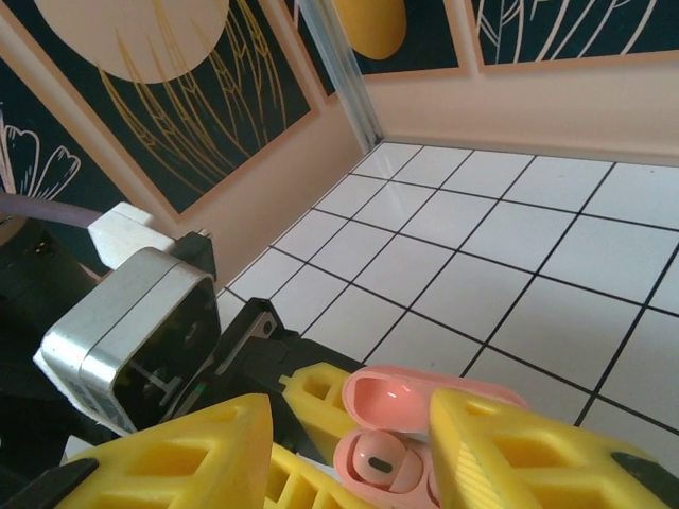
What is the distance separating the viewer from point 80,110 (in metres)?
0.553

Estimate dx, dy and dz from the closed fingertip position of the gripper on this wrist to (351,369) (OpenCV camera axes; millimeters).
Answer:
(3, 8, 68)

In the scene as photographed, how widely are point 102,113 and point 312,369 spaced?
22.45 inches

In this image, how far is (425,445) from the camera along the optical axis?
13.0cm

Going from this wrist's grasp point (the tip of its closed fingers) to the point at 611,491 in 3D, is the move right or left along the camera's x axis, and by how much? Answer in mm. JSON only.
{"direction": "right", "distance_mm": 34}

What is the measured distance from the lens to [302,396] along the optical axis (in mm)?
154

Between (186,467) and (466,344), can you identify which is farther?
(466,344)

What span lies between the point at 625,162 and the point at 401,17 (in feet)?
1.249

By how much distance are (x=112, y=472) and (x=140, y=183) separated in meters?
0.637

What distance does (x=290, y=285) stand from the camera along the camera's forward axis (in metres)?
0.602

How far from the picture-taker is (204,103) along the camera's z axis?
653 mm

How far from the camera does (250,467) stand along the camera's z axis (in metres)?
0.076

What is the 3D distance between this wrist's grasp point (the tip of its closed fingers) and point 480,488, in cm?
3.8

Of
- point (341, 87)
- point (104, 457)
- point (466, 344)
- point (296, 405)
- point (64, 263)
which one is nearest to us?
point (104, 457)

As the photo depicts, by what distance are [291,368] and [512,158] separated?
545 millimetres

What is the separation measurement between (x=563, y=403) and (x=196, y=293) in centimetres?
33.1

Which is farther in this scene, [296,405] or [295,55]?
[295,55]

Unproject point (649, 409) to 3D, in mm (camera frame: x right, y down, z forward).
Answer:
(233, 113, 312)

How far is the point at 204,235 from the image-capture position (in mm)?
141

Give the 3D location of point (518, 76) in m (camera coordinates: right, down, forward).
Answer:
(0.247, -0.251, 0.574)

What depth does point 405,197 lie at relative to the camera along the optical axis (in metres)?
0.638

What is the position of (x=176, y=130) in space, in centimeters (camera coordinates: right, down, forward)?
(-24.8, -19.6, 63.7)

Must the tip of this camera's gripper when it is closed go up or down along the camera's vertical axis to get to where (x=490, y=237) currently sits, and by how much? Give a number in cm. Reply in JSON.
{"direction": "up", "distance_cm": 6.1}

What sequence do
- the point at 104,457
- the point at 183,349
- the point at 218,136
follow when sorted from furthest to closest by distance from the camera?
1. the point at 218,136
2. the point at 183,349
3. the point at 104,457

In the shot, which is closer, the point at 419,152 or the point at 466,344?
the point at 466,344

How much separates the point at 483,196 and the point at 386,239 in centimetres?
14.2

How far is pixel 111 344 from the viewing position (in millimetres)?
102
